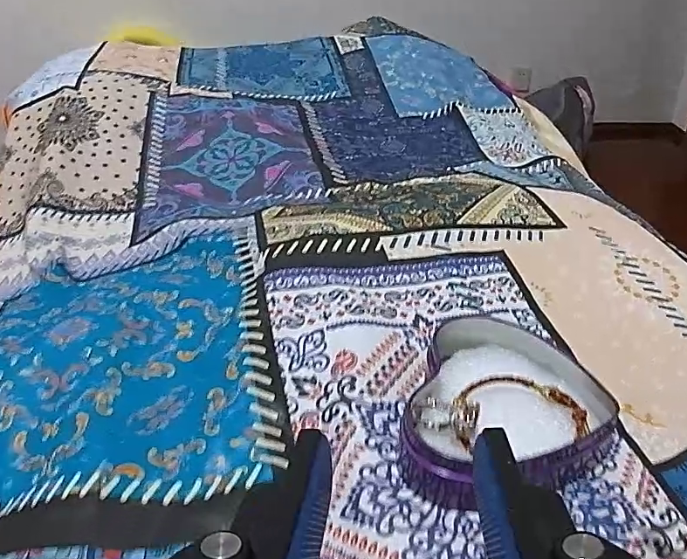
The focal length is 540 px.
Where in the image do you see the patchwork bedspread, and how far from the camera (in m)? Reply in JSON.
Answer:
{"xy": [98, 377], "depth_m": 0.283}

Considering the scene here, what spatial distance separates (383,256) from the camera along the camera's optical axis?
0.37m

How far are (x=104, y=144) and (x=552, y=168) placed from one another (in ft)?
1.77

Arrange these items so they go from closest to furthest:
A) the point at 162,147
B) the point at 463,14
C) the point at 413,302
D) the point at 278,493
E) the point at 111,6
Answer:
the point at 278,493
the point at 413,302
the point at 162,147
the point at 111,6
the point at 463,14

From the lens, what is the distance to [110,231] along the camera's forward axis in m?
0.51

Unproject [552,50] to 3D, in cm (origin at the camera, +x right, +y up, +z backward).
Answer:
(70.9, 81.9, -166.3)

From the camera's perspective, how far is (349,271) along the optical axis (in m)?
0.35

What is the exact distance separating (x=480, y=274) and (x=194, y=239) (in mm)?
230

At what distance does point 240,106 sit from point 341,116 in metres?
0.14

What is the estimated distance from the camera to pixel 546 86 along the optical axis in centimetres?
175.5

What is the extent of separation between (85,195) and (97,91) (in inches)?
7.12

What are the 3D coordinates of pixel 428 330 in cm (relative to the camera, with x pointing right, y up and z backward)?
(5.0, -3.0, -31.7)

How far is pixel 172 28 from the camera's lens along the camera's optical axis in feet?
4.33

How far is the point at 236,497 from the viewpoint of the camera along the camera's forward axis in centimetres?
22.7

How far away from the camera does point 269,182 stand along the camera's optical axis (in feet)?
1.84

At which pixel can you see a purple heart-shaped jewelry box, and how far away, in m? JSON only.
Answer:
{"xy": [542, 460], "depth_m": 0.202}

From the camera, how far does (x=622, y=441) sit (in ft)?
0.79

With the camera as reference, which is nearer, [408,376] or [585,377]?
[585,377]

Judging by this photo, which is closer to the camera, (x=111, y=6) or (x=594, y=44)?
(x=111, y=6)
